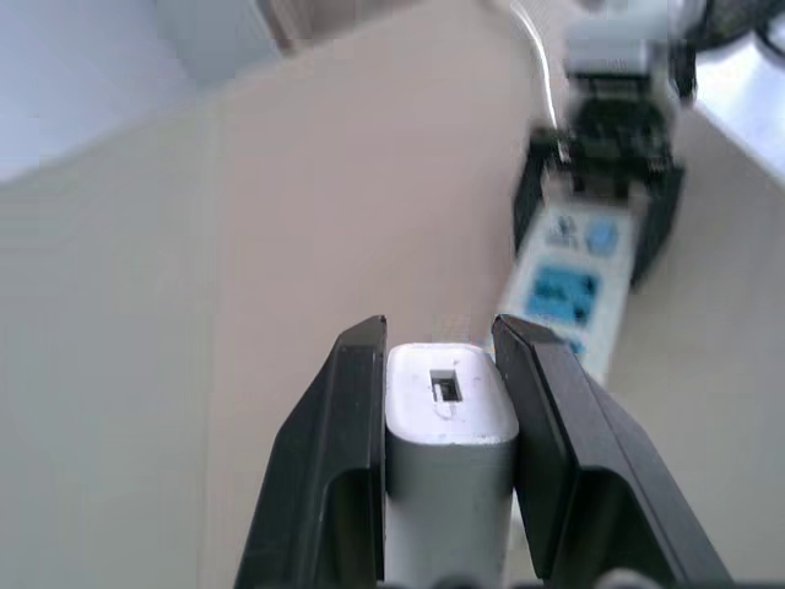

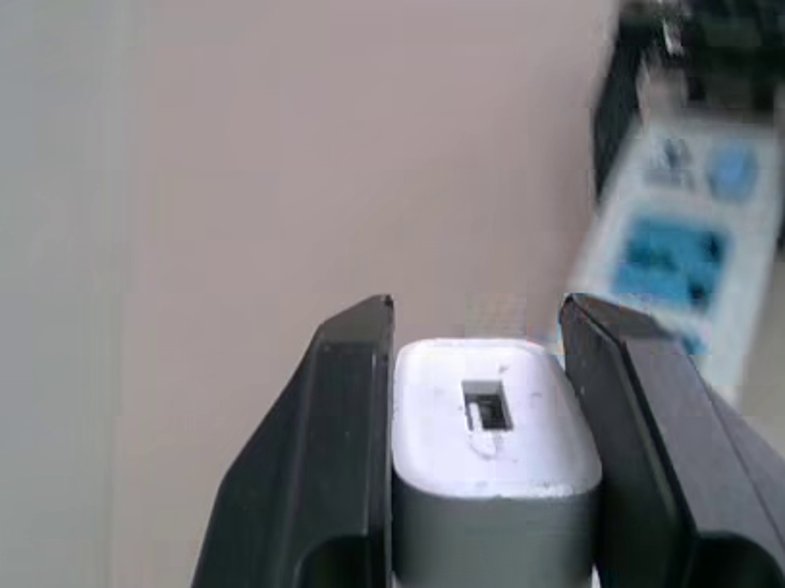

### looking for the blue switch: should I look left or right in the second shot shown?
right

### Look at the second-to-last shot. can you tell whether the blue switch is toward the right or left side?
right

